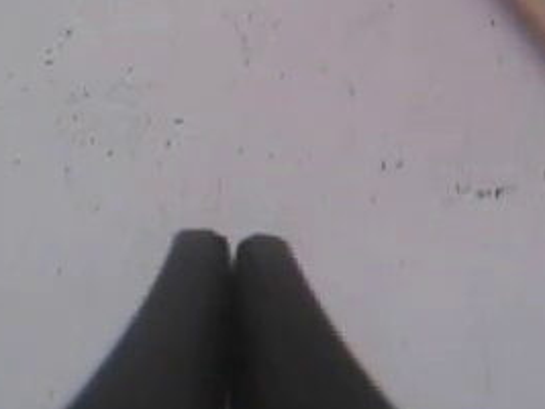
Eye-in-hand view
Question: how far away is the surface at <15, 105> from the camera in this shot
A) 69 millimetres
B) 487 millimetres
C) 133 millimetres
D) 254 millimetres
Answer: D) 254 millimetres

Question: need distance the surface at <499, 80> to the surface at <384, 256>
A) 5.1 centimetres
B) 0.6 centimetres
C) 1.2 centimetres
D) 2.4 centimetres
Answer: A) 5.1 centimetres

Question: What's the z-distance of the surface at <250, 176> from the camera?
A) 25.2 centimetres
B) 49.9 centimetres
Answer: A) 25.2 centimetres

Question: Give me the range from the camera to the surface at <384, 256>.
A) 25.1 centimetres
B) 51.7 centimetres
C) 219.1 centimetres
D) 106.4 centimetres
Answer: A) 25.1 centimetres

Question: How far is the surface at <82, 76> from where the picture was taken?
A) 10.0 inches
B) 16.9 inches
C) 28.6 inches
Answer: A) 10.0 inches

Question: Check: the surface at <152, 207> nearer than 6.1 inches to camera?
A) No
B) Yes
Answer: A) No

